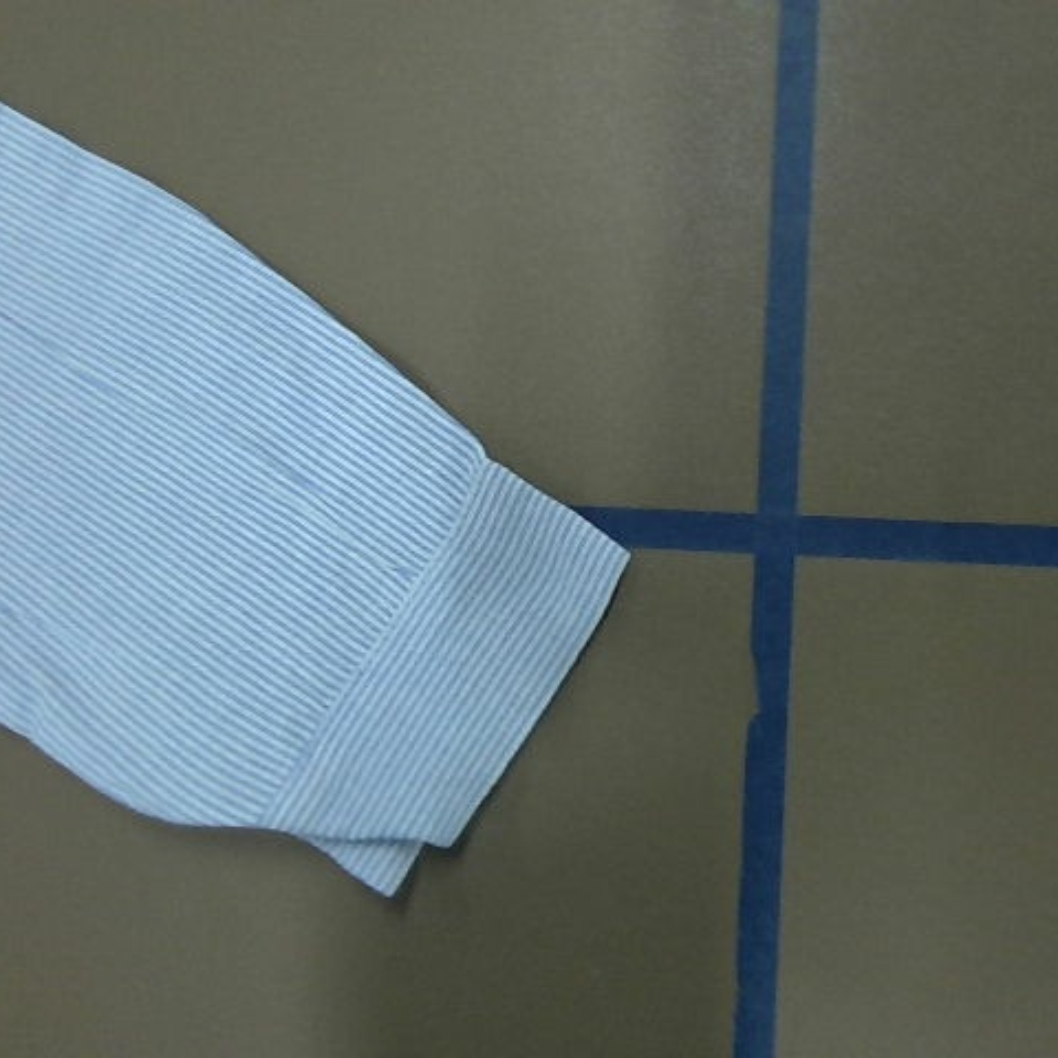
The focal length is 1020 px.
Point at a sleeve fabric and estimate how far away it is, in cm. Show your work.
Location: (243, 583)
Endpoints: (35, 744), (300, 292)
Size in the image = √((300 - 35)² + (744 - 292)²) = 524 px
Physical size ≈ 13.6 cm
Depth = focal length · physical size / size in the image = 1020 · 13.6 / 524 = 26.5 cm
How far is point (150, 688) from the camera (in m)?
0.26
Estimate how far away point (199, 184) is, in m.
0.27
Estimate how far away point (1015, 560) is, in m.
0.24
